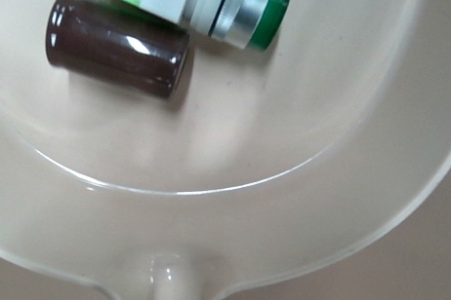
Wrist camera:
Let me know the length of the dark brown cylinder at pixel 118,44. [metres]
Approx. 0.065 metres

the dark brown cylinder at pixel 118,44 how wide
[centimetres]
Approx. 3.2 centimetres

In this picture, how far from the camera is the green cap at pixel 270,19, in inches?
Approx. 6.4 inches

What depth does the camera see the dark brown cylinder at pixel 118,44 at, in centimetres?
Approx. 17.7 centimetres

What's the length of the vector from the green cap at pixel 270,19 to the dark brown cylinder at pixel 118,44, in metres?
Approx. 0.070 metres

